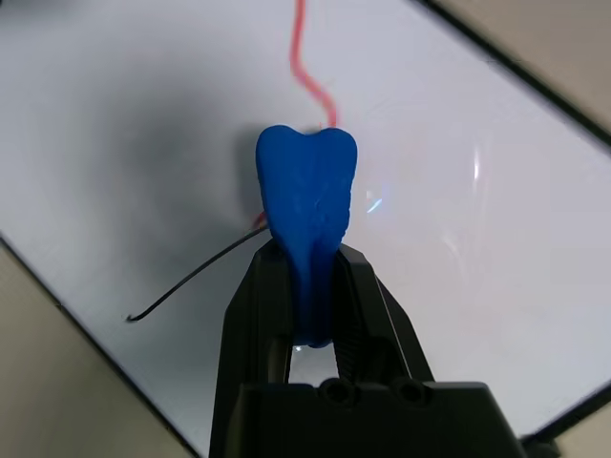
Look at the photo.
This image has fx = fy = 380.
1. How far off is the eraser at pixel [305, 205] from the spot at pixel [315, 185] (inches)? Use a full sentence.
Taking depth into account, the spot at pixel [315, 185] and the eraser at pixel [305, 205] are 0.3 inches apart.
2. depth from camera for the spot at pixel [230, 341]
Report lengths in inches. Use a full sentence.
The spot at pixel [230, 341] has a depth from the camera of 3.3 inches.
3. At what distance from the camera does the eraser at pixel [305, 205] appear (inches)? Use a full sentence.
From the viewpoint of this photo, the eraser at pixel [305, 205] is 4.9 inches away.
